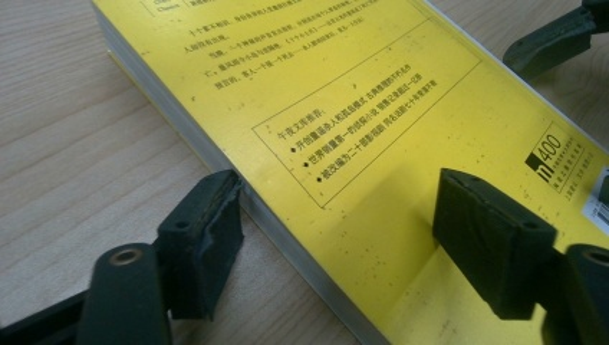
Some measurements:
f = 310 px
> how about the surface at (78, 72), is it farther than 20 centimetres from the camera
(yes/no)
no
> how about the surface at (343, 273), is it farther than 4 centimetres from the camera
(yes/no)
yes
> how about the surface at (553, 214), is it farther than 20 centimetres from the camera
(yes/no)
no
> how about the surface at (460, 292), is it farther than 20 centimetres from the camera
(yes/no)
no
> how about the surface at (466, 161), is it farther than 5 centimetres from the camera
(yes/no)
yes
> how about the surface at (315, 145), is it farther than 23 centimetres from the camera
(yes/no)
no
